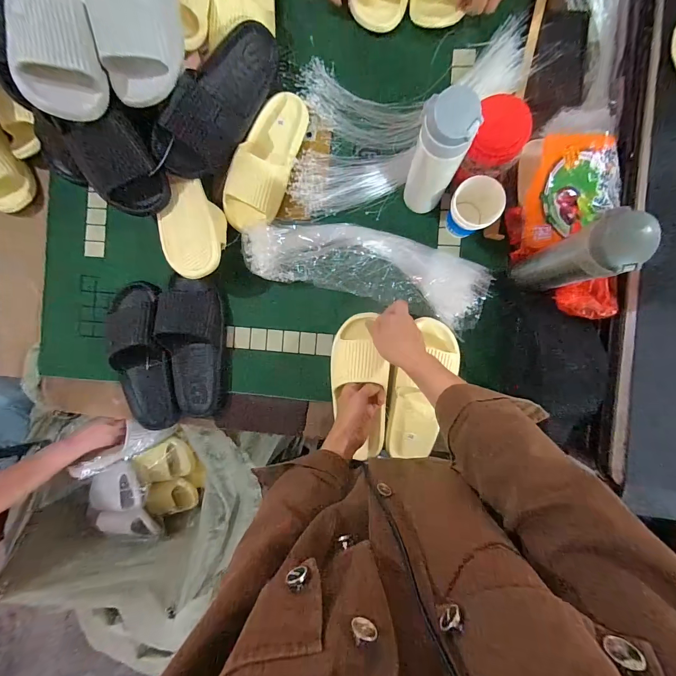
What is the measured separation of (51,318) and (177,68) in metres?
0.523

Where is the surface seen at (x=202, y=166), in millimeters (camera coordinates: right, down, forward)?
(-231, -293, 562)

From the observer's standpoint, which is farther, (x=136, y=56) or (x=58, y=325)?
(x=58, y=325)

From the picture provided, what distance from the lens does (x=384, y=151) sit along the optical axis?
0.590 metres

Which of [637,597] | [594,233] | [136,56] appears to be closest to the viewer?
[637,597]

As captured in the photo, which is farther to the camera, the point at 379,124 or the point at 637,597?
the point at 379,124

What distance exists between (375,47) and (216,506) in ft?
3.116

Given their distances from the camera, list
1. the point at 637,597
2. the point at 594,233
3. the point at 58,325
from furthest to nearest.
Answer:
the point at 58,325 > the point at 594,233 > the point at 637,597

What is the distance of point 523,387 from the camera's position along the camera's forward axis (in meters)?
0.579

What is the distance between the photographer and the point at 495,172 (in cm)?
52.6

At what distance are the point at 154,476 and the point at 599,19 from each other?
4.148 ft

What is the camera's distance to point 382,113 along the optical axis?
0.589 meters

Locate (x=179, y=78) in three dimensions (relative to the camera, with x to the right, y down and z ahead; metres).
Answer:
(-0.235, -0.385, 0.490)

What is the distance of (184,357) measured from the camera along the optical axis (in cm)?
59.8

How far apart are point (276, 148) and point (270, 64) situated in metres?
0.128

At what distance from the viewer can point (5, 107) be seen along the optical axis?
2.000 ft

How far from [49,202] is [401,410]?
79.9 centimetres

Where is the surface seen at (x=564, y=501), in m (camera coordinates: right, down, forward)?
(0.170, 0.123, 0.248)

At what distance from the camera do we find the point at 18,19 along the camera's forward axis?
44.4 cm

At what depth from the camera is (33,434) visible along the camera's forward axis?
2.791 feet

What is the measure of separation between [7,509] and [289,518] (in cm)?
81.9

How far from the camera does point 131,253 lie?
0.639 meters
